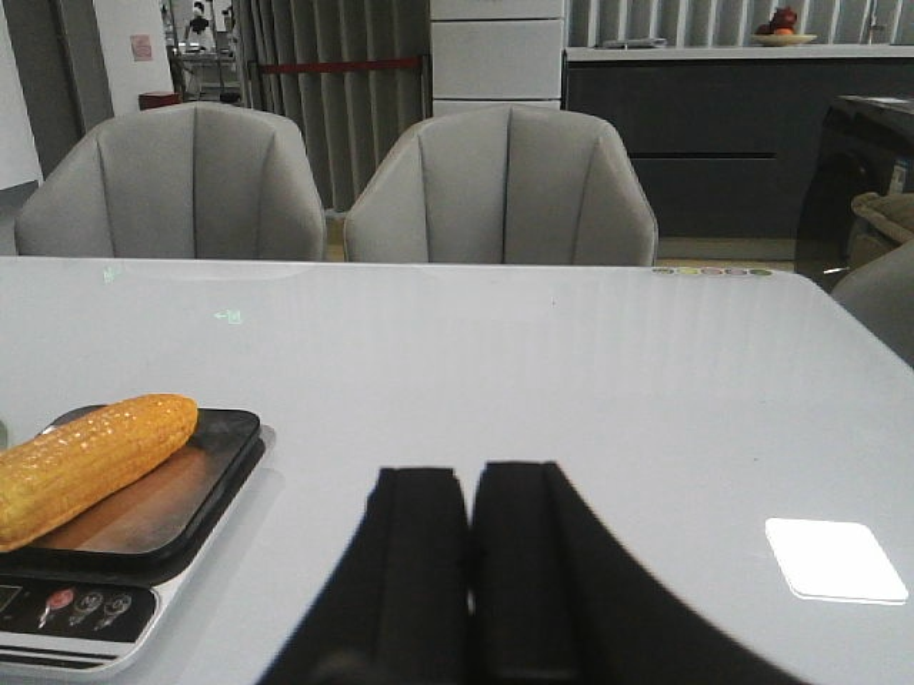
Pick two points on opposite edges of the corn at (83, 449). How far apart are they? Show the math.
True size ≈ 4.4 cm
Edges: (70, 422), (107, 495)
Apparent size = sqrt((107 - 70)^2 + (495 - 422)^2) = 82 px
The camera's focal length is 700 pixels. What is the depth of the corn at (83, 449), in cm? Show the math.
Depth = focal length * true size / apparent size = 700 * 4.4 / 82 = 37.6 cm
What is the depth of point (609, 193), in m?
1.03
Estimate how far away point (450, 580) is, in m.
0.08
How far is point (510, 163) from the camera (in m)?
1.14
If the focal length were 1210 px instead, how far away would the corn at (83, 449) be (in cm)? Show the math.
Depth = focal length * true size / apparent size = 1210 * 4.4 / 82 = 64.9 cm
